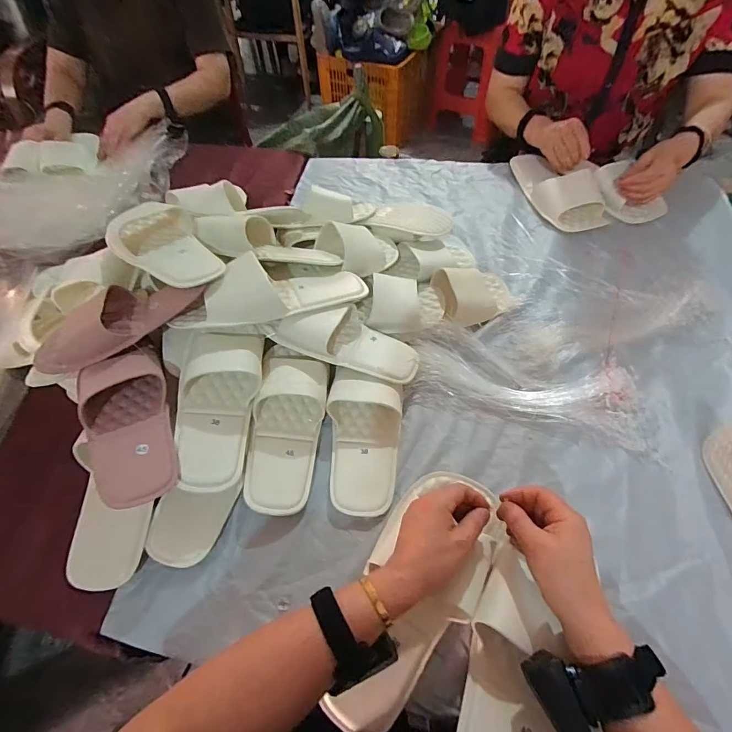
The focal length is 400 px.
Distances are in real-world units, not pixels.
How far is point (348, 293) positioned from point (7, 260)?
2.092ft

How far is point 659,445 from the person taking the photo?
20.51 inches

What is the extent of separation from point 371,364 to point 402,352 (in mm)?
53

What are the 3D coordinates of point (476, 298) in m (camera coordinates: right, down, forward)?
(0.178, -0.109, 0.647)

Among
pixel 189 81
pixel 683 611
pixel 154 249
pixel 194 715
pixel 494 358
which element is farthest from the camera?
pixel 189 81

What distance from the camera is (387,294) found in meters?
0.62

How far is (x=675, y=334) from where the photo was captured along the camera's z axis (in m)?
0.61

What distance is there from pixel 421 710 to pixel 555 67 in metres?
1.11

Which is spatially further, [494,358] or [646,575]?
[494,358]

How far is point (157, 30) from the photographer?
103.3cm

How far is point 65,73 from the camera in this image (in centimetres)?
106.4

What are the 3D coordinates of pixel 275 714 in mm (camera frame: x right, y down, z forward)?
(-70, 270, 312)

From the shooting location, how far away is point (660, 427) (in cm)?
53.4

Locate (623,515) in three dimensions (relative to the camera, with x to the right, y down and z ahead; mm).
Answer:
(305, 177, 477)

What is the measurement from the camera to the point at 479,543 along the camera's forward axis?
43.5 centimetres

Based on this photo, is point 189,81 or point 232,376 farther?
point 189,81

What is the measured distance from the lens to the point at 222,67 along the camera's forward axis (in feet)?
3.51

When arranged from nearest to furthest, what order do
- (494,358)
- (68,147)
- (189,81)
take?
(494,358), (68,147), (189,81)

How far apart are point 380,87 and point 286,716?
2.23 m

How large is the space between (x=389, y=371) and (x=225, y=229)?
11.82 inches

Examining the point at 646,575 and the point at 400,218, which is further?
the point at 400,218

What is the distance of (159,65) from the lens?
107.5cm

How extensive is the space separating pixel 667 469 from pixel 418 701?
1.304 feet
